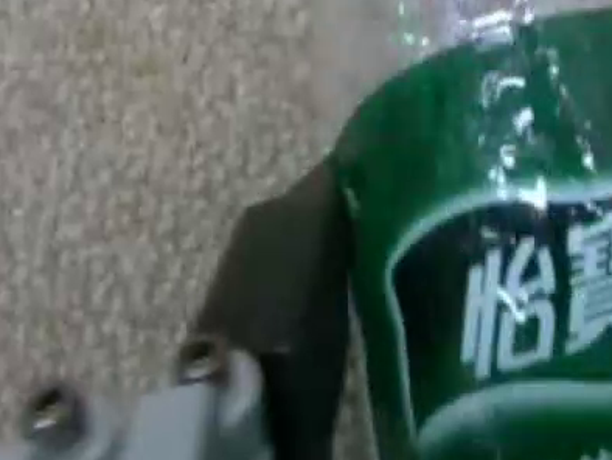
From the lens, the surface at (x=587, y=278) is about 0.094m away.
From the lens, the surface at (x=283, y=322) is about 0.092m away.
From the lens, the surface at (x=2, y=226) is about 0.141m away.
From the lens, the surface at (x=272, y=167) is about 0.145m away.
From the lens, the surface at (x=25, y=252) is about 0.141m away.
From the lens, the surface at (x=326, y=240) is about 0.106m away.
